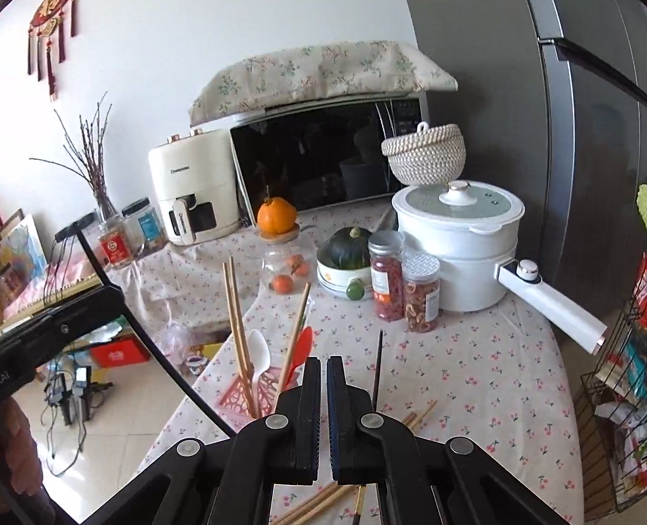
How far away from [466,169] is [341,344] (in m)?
0.638

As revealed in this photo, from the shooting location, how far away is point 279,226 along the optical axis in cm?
55.3

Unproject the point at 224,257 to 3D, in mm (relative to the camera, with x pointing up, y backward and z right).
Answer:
(16, -746, -267)

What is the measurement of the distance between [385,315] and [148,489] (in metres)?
0.465

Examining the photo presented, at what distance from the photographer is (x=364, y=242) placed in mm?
538

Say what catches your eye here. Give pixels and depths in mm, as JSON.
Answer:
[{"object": "cherry-print tablecloth", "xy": [485, 383], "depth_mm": 329}, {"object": "pink holder", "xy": [248, 397], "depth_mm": 309}, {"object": "white pot", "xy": [457, 254], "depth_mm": 393}, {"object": "pumpkin", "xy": [346, 262], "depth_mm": 536}, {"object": "white spoon", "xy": [260, 351], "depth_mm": 307}]

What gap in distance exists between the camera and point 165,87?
0.714 m

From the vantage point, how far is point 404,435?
6.8cm

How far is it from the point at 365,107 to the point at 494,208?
0.367 m

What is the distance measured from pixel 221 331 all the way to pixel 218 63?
861 mm

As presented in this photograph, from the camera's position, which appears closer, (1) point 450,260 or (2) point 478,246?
(2) point 478,246

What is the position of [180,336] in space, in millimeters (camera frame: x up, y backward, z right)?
(-198, -709, -400)

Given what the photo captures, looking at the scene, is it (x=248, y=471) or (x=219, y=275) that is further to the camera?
(x=219, y=275)

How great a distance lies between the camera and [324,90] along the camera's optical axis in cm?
54.3

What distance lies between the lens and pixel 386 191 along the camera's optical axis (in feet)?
2.264

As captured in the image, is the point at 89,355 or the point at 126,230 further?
the point at 89,355

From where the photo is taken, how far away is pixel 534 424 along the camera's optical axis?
0.249m

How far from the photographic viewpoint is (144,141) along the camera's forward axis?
0.779 metres
